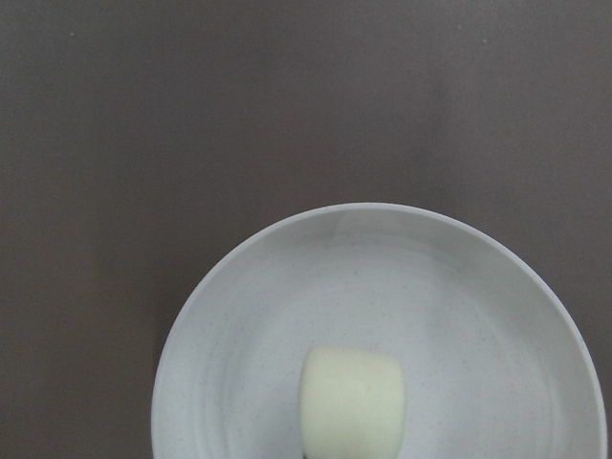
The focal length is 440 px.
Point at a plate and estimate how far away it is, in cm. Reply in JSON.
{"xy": [238, 325], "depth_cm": 21.0}
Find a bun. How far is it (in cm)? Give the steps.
Position in the image: (351, 400)
Opposite edges: (299, 403), (404, 403)
Apparent size = 404 - 299 = 105 px
True size ≈ 3.6 cm
Distance = focal length · true size / apparent size = 440 · 3.6 / 105 = 15.1 cm
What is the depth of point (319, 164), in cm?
22.2
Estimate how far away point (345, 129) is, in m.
0.22
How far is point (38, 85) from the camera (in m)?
0.24
